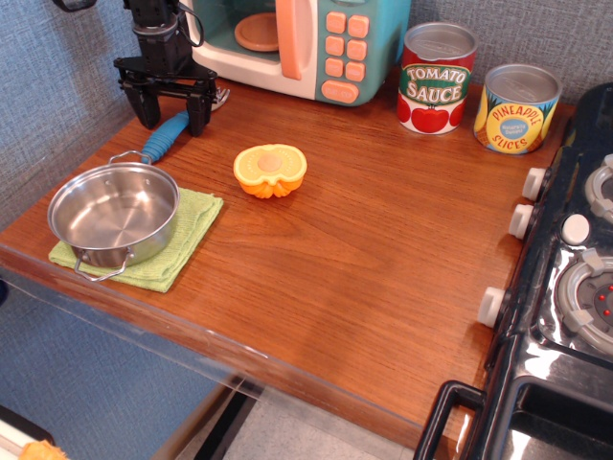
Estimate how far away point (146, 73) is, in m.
0.537
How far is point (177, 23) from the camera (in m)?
0.507
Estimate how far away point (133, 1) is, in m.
0.482
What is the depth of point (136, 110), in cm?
57.1
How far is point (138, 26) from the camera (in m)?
0.498
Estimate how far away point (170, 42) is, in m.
0.511
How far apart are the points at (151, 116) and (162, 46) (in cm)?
9.7
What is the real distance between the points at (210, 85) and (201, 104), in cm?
2.0
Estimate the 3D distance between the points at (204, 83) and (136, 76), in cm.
6.8
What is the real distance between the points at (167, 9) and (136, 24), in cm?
3.0
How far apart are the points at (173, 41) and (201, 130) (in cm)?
8.8
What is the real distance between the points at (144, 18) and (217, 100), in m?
0.096
